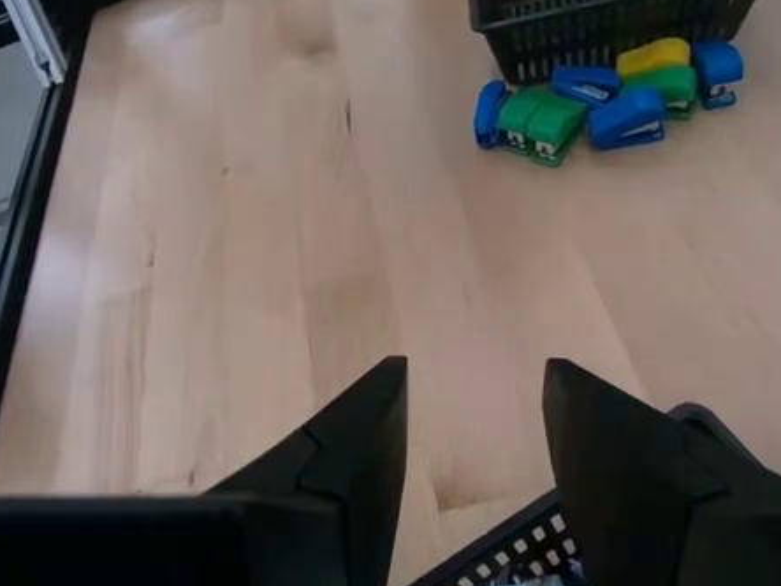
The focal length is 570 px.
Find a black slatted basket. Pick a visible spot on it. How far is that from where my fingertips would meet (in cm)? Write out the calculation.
Where the fingertips would meet: at (483, 385), depth ≈ 10.9 cm
Black slatted basket: at (554, 18), depth ≈ 29.9 cm
Forward = object depth − fingertip depth = 29.9 − 10.9 = 19.0 cm
Right of the fingertips ≈ 5.6 cm
Down from the fingertips ≈ -16.0 cm
Total distance = √(forward² + right² + down²) = √(19.0² + 5.6² + (-16.0)²) = 25.5 cm
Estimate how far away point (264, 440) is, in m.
0.263
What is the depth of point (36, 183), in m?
0.416
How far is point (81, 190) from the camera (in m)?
0.403
